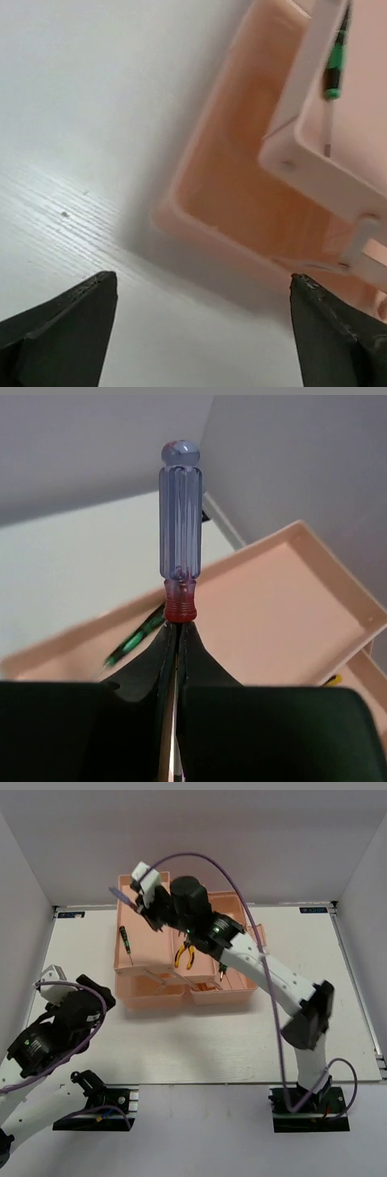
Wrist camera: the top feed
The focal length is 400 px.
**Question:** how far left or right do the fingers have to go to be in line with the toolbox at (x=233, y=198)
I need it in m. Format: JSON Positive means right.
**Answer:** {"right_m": 0.025}

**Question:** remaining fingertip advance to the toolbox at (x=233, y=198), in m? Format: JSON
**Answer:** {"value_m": 0.240}

